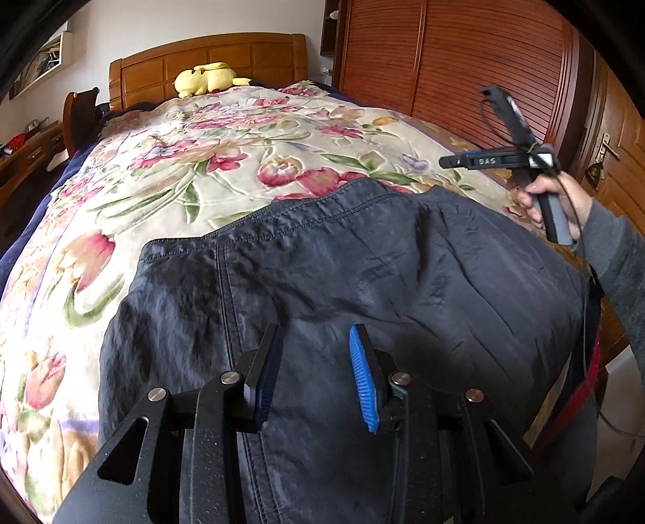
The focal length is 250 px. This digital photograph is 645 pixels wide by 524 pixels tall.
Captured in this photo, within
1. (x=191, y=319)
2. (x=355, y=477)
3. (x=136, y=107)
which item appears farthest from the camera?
(x=136, y=107)

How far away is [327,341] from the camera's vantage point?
0.497 feet

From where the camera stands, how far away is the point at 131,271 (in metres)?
0.23

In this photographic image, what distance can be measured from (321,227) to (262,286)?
9.3 cm

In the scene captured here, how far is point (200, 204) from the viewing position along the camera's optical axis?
341 millimetres

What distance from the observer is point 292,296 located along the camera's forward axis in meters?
0.18

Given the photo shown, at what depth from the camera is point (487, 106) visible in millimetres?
580

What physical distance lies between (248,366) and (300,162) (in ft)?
1.51

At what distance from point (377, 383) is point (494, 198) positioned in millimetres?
560

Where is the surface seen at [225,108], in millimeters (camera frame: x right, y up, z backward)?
(-432, 775, -936)

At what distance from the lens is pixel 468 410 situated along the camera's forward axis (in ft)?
0.19

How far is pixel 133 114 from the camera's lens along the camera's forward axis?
89.2 centimetres

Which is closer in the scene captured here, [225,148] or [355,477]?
[355,477]

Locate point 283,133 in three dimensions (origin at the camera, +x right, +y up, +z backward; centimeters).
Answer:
(-9.0, 37.4, -59.3)

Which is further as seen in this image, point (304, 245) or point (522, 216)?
point (522, 216)

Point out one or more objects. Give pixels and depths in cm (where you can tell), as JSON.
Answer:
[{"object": "large dark navy garment", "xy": [362, 273], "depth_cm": 20.3}, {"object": "floral blanket", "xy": [182, 169], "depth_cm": 43.0}, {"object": "door handle", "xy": [608, 147]}, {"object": "wooden slatted wardrobe", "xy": [464, 64]}, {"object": "wooden desk", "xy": [28, 148]}, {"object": "wooden headboard", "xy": [209, 60]}]

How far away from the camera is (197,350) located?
0.426 ft
